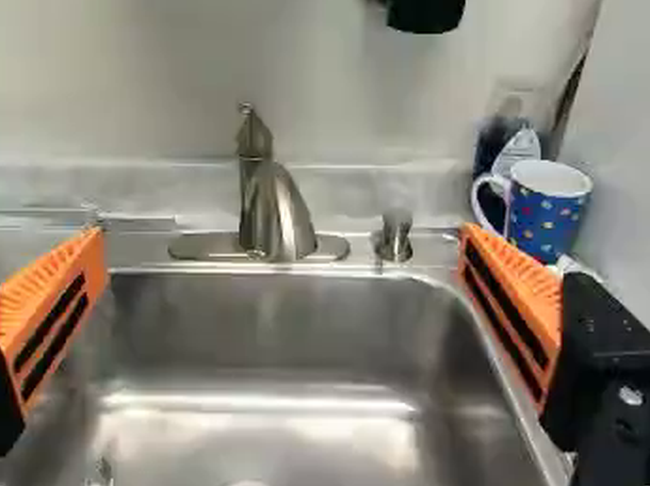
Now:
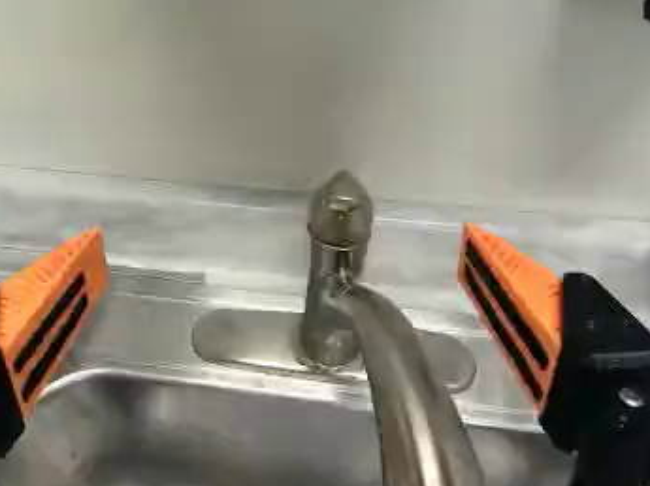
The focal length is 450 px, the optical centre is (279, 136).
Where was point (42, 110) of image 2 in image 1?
[65, 107]
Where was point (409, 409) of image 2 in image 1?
[272, 179]
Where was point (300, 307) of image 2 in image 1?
[238, 222]
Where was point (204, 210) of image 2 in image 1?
[173, 169]
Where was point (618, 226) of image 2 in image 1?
[431, 159]
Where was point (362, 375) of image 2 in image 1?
[280, 251]
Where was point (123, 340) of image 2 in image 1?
[121, 253]
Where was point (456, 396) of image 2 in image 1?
[335, 262]
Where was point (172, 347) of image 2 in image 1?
[155, 254]
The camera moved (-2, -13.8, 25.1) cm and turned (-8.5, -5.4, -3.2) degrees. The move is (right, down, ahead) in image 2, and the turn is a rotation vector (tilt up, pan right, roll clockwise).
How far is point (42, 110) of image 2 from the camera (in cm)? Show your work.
Same point in image 1: (65, 107)
Lens distortion: small
Without the rotation = (65, 107) rotated by (8.5, 5.4, 3.2) degrees = (115, 31)
Shift in y = 31 - 110 = -79 px
Pixels from centre = 31 - 136 = -105 px
Depth = (focal length × move down - pixels from centre × move ahead) / shift = (450 × (-13.8) - (-105) × 25.1) / (-79) = (-6210 - (-2635.5)) / (-79) = -3574.5 / (-79) = 45.2 cm
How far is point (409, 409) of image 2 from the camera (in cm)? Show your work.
Same point in image 1: (272, 179)
Lens distortion: small
Without the rotation = (272, 179) rotated by (8.5, 5.4, 3.2) degrees = (314, 113)
Shift in y = 113 - 409 = -296 px
Pixels from centre = 113 - 136 = -23 px
Depth = (focal length × move down - pixels from centre × move ahead) / shift = (450 × (-13.8) - (-23) × 25.1) / (-296) = (-6210 - (-577.3)) / (-296) = -5632.7 / (-296) = 19.0 cm
